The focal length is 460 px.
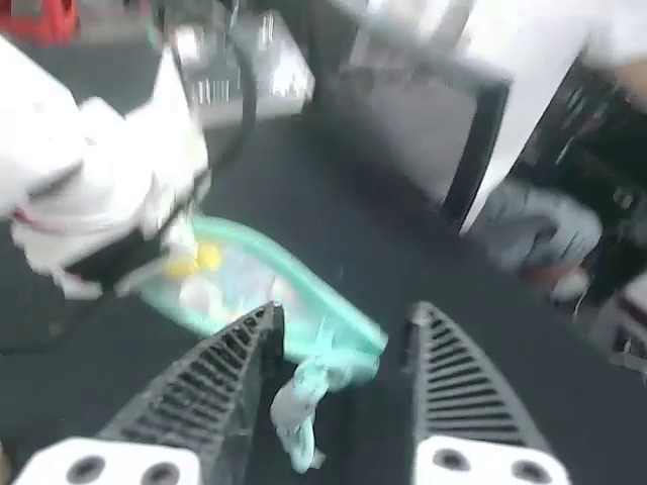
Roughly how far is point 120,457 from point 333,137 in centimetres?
51.5

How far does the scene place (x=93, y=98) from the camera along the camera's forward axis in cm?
50.0

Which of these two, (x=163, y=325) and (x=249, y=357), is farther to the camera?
(x=163, y=325)

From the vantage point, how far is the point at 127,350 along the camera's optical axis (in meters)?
0.341

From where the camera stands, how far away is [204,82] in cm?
56.4

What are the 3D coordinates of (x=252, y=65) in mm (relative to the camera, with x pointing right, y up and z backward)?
(-88, 228, -611)

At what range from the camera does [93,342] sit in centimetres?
33.8

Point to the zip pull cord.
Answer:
(298, 405)

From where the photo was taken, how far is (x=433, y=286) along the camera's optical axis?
0.456 meters

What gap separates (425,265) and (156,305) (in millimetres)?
262

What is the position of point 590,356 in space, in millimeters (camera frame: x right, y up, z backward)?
(267, -117, -451)

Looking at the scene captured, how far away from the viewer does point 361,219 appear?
487mm

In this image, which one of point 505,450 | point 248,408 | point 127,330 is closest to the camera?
point 505,450

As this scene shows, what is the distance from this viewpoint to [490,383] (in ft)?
0.299

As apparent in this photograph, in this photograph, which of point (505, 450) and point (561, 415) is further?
point (561, 415)

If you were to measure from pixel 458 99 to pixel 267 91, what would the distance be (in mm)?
245

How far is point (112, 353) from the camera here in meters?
0.337

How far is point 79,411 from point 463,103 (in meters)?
0.532
